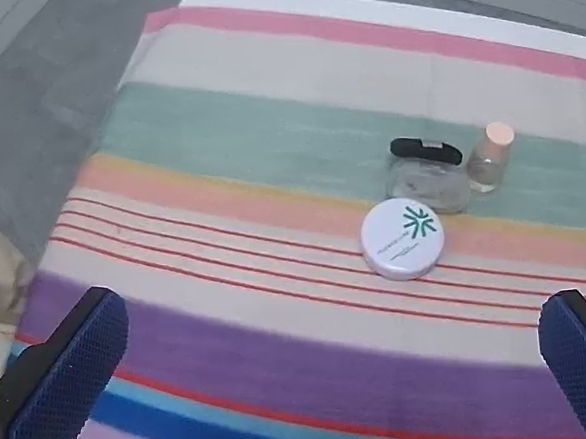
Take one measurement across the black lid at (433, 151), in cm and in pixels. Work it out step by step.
Actual size ≈ 5.1 cm
Edges: (389, 145), (462, 155)
Apparent size = √((462 - 389)² + (155 - 145)²) = 74 px
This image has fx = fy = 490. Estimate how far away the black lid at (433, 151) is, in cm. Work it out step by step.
Distance = focal length · actual size / apparent size = 490 · 5.1 / 74 = 33.8 cm
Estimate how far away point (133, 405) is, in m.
0.263
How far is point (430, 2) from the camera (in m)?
1.223
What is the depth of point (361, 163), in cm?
37.4
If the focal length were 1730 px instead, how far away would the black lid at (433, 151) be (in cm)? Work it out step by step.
Distance = focal length · actual size / apparent size = 1730 · 5.1 / 74 = 119.2 cm
